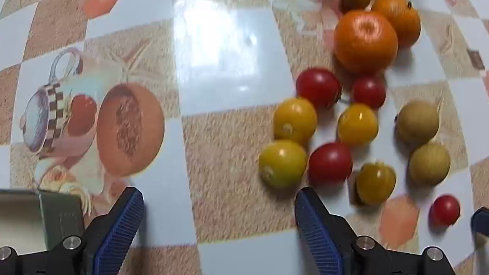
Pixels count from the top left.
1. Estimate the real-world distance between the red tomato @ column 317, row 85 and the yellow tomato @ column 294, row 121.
roughly 1in
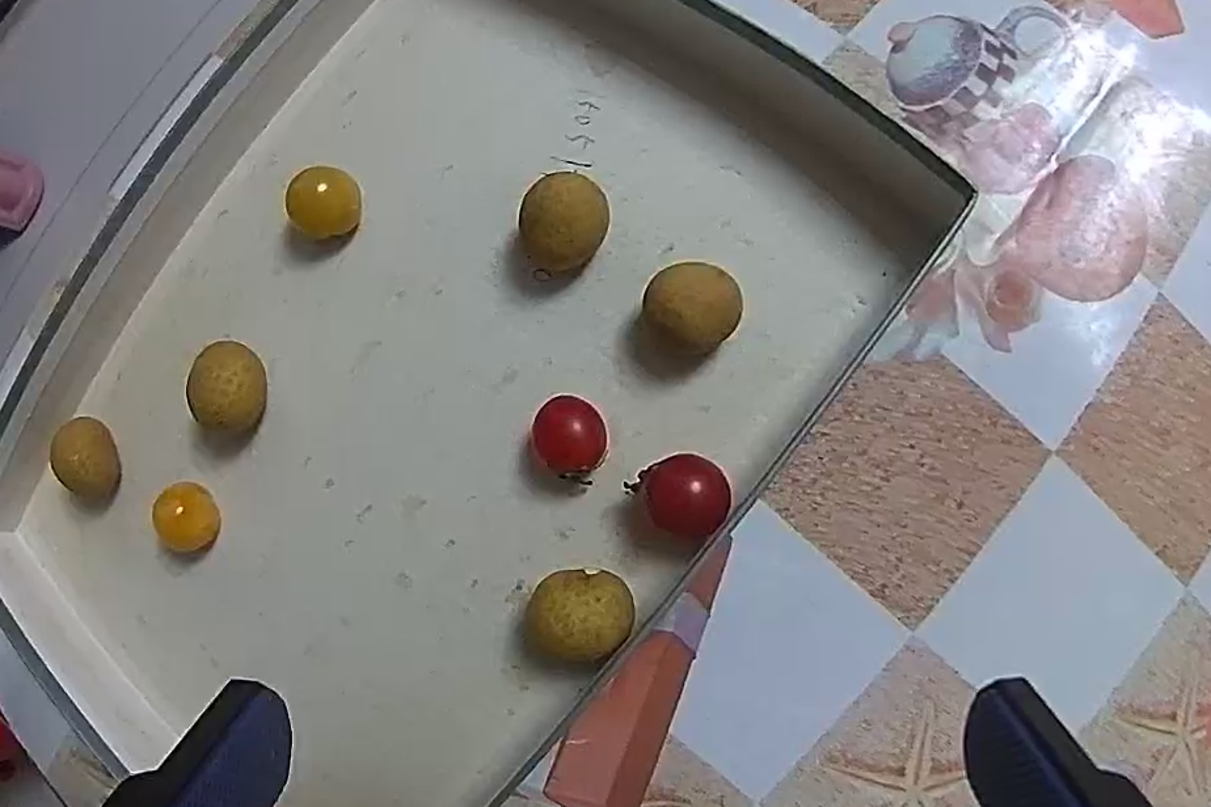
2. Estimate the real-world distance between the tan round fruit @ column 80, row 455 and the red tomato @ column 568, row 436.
roughly 7in
